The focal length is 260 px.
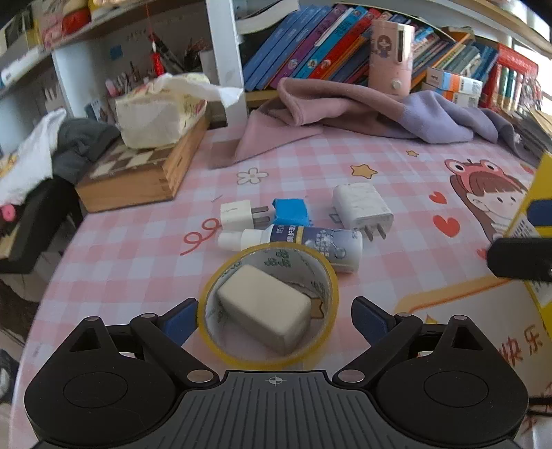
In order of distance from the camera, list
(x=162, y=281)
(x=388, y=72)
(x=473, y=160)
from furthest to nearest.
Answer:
(x=388, y=72), (x=473, y=160), (x=162, y=281)

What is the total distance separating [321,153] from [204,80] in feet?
0.665

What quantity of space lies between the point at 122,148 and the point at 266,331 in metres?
0.351

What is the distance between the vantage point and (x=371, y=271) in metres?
0.205

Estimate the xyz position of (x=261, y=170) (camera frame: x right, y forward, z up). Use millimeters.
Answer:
(-20, 320, 86)

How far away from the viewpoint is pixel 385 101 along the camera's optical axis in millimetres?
329

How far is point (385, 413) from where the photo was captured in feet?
0.147

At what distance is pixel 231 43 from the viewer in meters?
0.331

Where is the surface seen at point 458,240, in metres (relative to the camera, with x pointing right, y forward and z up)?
(0.186, 0.218, -0.003)

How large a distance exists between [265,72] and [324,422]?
1.793ft

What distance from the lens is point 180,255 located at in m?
0.232

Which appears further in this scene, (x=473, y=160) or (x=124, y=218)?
(x=473, y=160)

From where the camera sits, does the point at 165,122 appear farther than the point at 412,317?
Yes

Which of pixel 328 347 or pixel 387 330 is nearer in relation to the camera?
pixel 387 330

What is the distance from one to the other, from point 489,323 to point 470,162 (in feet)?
0.975

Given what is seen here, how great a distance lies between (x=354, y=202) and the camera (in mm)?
225

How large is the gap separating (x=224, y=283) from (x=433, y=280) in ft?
0.560

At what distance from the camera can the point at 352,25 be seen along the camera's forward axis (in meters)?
0.362

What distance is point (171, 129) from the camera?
27.9 centimetres

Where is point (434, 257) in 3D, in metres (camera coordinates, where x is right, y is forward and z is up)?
(0.145, 0.207, -0.018)

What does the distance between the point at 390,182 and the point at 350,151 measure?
3.35 inches

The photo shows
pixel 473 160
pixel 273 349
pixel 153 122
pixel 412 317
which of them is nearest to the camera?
pixel 412 317

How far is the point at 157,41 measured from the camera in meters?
0.442
